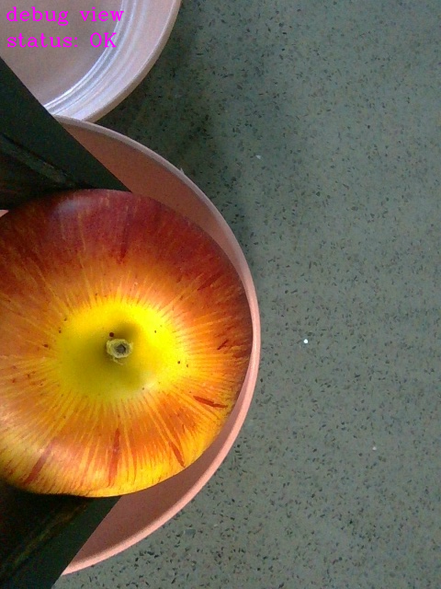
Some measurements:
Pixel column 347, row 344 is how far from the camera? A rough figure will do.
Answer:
about 22 centimetres
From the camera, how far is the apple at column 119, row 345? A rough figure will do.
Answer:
about 7 centimetres
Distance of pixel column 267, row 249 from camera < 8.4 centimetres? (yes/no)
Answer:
no
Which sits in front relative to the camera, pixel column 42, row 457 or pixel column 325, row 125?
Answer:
pixel column 42, row 457
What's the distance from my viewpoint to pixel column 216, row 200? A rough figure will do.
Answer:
about 19 centimetres
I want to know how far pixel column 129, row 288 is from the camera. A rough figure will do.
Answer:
about 7 centimetres
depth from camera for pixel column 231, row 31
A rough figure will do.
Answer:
about 19 centimetres
